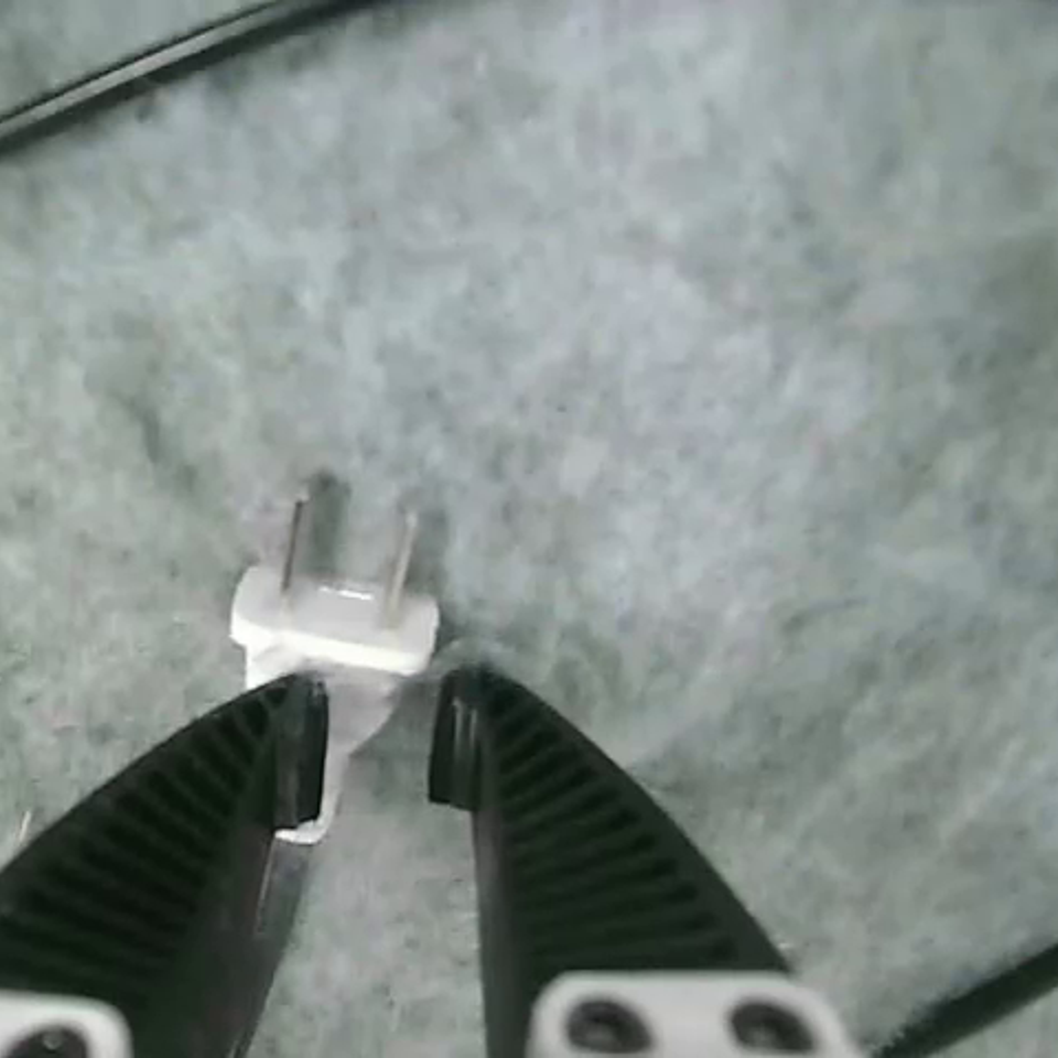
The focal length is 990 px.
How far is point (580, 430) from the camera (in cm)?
11.3
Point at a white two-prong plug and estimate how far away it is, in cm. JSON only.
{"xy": [353, 633], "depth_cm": 11.8}
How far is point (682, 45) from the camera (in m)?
0.095
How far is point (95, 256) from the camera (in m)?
0.106
